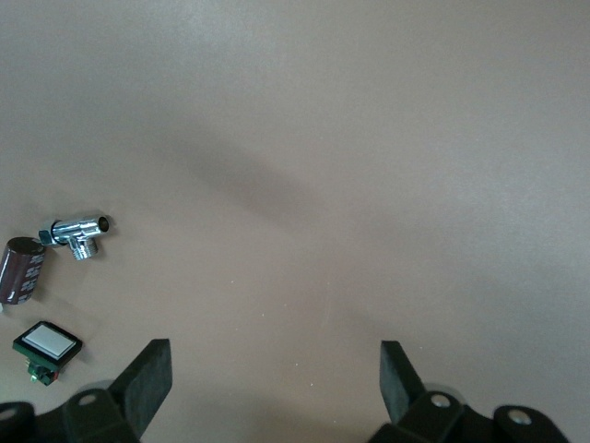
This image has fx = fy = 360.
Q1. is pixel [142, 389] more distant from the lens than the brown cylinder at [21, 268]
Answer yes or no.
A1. no

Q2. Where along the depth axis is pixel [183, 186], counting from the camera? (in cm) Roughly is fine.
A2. 31 centimetres

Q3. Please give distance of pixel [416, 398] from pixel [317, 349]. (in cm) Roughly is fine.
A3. 23 centimetres

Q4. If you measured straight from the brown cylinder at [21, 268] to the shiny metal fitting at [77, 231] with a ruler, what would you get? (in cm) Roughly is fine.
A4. 7 centimetres

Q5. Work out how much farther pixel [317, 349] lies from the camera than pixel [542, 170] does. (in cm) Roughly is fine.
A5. 6 centimetres

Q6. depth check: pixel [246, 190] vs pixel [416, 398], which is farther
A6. pixel [246, 190]

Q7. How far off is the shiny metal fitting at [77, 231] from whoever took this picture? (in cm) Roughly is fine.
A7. 31 centimetres

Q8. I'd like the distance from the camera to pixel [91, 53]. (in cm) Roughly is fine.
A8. 29 centimetres

